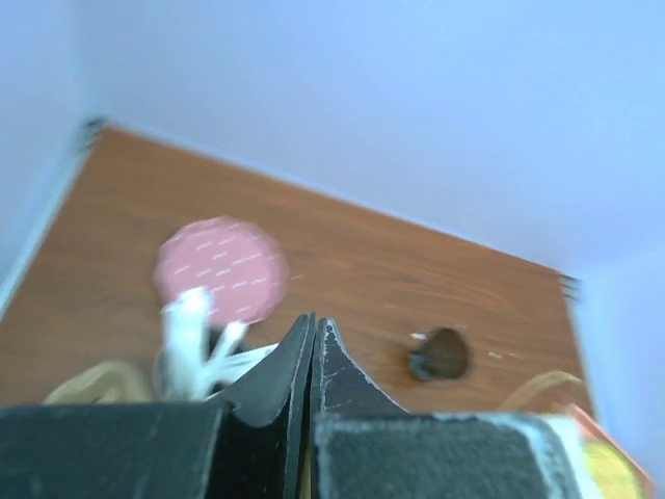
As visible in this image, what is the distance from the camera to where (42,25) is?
0.527 m

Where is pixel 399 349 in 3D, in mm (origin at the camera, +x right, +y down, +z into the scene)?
(111, 178, 746)

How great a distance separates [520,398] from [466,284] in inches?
9.98

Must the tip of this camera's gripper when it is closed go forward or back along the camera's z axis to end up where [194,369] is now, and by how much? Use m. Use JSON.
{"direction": "forward", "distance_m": 0.318}

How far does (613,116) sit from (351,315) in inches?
21.83

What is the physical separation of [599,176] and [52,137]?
3.206 feet

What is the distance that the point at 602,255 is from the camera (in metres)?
1.022

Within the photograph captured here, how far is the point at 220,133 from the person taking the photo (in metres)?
0.740

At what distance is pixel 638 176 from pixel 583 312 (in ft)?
1.320

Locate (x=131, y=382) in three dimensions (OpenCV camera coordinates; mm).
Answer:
(-257, 159, 495)

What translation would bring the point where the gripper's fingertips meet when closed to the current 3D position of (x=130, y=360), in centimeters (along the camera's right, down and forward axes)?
(-28.3, 12.5, 41.1)

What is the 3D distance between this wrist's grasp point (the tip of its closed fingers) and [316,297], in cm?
58.1

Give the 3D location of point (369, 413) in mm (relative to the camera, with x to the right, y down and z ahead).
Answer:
(2, 13, 33)

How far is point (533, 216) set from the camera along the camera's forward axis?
90.7cm

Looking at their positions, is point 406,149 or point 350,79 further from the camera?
point 406,149

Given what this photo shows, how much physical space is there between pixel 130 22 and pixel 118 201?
0.266m

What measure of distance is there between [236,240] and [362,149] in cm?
28.6

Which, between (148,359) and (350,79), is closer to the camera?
(148,359)

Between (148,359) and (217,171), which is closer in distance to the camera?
(148,359)

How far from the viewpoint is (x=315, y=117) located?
0.699 meters

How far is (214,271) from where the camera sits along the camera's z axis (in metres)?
0.659

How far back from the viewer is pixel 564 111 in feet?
2.170

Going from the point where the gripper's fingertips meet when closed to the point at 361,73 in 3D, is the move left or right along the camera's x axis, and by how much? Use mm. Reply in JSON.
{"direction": "right", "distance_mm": 42}

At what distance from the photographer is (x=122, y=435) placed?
0.104 ft

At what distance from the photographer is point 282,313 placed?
68.5cm
